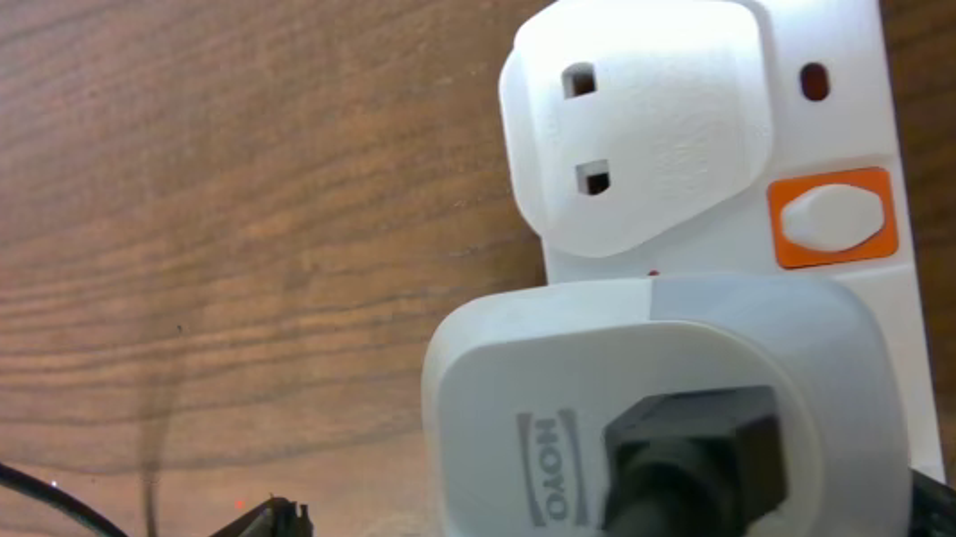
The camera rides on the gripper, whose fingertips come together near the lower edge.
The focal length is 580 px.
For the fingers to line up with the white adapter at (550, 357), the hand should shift 1 millimeter to the left.
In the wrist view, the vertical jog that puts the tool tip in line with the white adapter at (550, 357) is 32 millimeters up.
